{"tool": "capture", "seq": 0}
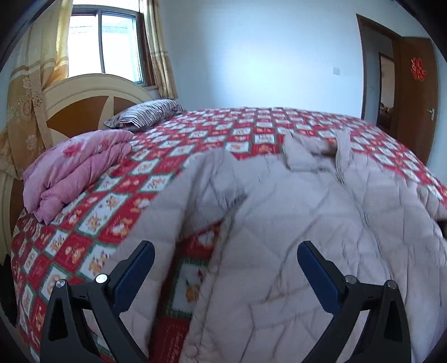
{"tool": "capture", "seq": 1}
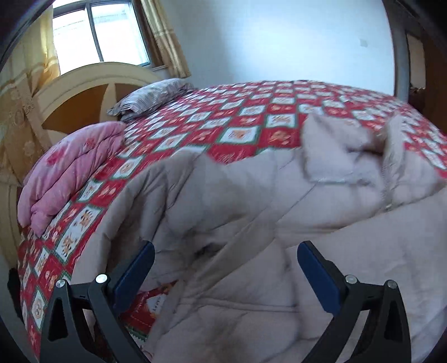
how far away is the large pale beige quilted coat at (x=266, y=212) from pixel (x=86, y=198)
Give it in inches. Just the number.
17.7
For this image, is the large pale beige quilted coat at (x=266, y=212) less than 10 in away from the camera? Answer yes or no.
Yes
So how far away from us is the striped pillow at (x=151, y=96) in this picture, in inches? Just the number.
33.1
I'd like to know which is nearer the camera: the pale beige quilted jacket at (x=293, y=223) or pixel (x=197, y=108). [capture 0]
pale beige quilted jacket at (x=293, y=223)
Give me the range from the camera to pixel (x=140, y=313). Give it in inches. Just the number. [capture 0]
5.5
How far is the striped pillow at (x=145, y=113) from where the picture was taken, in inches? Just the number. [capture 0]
37.5
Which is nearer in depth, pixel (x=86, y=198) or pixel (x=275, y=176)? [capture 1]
pixel (x=275, y=176)
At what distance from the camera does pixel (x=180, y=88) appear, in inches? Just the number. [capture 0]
75.7
